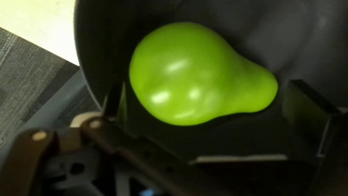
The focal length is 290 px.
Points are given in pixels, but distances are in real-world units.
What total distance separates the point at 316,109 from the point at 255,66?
0.248 ft

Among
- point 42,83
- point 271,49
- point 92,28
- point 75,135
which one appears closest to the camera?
point 75,135

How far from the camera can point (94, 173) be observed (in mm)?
101

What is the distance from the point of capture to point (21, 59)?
128.0 centimetres

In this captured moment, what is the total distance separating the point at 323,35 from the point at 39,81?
1345mm

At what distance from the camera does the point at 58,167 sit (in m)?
0.097

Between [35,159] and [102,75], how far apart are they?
3.94 inches

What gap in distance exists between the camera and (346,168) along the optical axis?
0.085 m

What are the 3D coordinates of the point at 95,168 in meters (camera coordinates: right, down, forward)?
(-0.027, 0.025, 0.101)

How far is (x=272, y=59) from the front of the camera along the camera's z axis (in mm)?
208

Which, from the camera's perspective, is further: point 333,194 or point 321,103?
point 321,103

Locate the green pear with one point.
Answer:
(193, 79)

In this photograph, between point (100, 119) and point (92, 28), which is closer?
point (100, 119)

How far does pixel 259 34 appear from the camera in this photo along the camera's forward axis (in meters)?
0.202

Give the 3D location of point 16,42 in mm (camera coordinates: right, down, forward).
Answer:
(-694, -246, 1237)

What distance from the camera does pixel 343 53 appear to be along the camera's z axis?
189 mm

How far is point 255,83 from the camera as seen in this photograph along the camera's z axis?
0.650 feet

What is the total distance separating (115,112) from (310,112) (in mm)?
90
